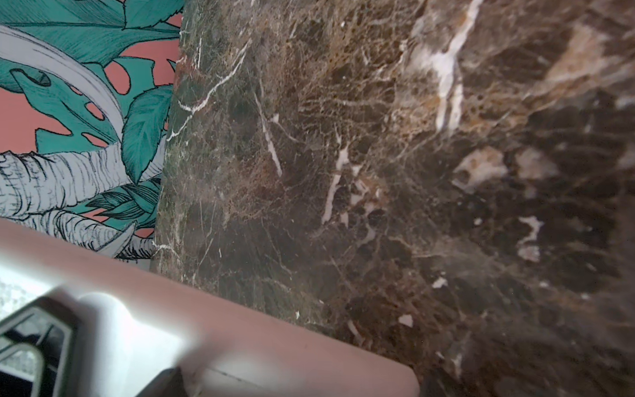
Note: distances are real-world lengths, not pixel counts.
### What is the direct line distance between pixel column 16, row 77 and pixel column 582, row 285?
About 24.3 inches.

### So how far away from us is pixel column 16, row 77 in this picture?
About 15.8 inches.

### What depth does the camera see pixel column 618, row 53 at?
About 3.3 inches.

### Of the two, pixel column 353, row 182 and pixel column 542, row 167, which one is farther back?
Pixel column 353, row 182.

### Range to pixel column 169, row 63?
About 20.7 inches.

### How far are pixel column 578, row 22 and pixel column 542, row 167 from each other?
About 1.5 inches.

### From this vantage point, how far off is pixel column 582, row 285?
About 3.2 inches.

